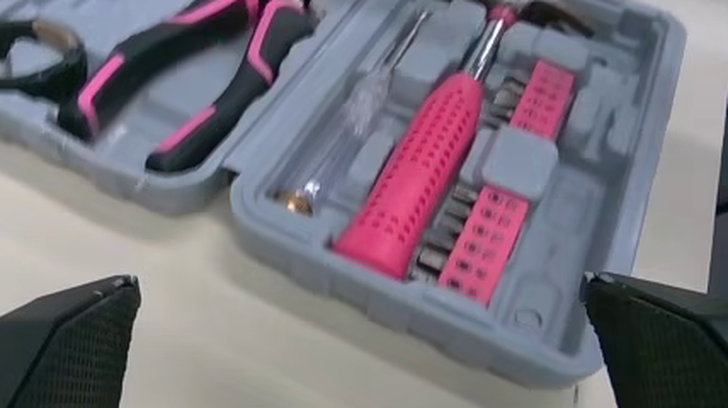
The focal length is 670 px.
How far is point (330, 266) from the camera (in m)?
0.19
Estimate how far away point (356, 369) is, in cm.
19.3
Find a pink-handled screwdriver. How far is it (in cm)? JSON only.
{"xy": [383, 235], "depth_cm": 20.2}
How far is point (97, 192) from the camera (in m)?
0.22
